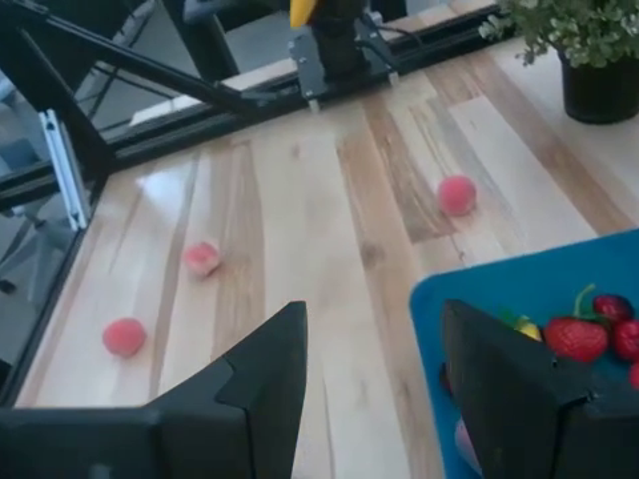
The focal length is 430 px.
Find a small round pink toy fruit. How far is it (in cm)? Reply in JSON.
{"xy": [124, 334], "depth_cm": 36.4}
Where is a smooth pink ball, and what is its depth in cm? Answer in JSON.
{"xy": [455, 192], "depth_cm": 36.3}
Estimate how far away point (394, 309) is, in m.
0.326
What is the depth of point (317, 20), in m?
0.510
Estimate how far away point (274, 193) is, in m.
0.469
